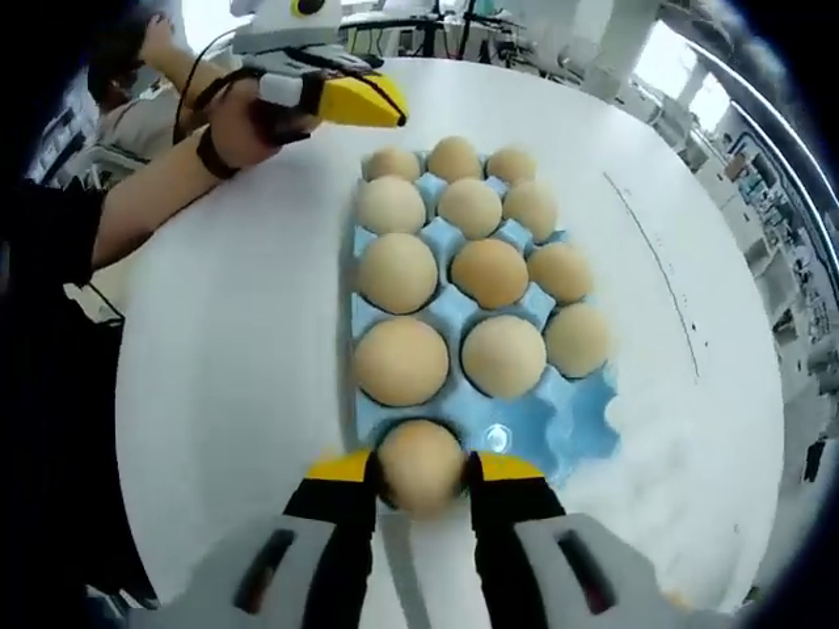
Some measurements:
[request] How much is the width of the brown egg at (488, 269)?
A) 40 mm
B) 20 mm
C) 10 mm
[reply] A
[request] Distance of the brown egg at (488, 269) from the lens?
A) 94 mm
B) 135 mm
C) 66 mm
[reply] B
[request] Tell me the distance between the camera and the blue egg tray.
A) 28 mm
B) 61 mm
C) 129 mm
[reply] C
